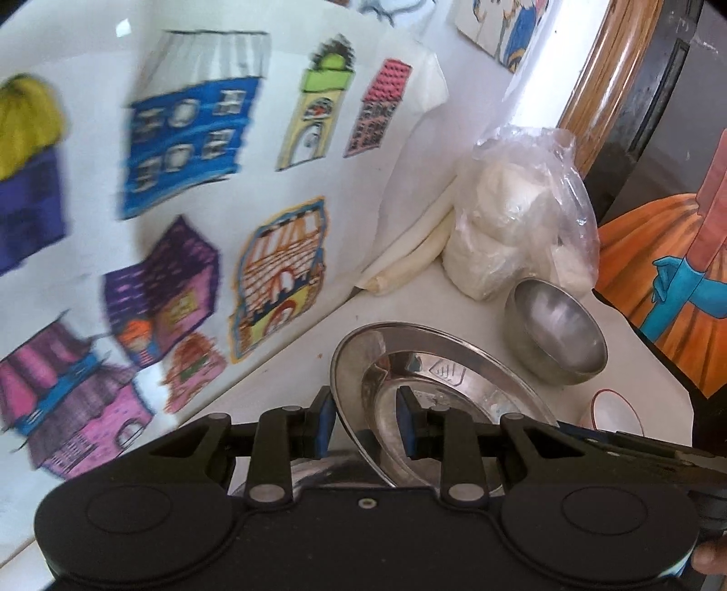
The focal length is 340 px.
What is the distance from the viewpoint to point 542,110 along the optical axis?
39.6cm

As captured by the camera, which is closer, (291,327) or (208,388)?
(208,388)

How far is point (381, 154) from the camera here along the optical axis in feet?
0.68

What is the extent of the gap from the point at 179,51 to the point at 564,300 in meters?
0.39

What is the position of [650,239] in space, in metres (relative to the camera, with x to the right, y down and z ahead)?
(0.617, -0.163, 0.536)

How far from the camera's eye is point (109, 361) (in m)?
0.12

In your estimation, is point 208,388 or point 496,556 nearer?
point 496,556

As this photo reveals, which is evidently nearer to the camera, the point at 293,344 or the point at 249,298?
the point at 249,298

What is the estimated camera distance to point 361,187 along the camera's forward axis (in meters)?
0.21

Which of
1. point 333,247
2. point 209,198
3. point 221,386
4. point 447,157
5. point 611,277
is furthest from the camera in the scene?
point 611,277

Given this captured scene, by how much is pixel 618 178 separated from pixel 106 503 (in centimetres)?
81.7

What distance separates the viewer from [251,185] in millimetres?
133

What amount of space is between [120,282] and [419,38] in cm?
19.5

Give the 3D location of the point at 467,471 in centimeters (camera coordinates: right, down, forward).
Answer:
(2.2, 3.4, 6.7)

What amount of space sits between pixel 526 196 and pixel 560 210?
51mm

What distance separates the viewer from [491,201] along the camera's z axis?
0.29 metres

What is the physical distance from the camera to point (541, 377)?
28.8cm

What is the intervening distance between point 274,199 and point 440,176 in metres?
0.22

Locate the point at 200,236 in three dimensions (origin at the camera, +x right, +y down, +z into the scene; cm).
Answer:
(-6.9, -3.2, 12.7)

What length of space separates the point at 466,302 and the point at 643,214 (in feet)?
1.81

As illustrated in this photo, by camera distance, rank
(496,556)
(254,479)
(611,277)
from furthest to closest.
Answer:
(611,277)
(254,479)
(496,556)

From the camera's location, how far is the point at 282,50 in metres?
0.10

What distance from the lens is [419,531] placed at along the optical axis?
0.05m
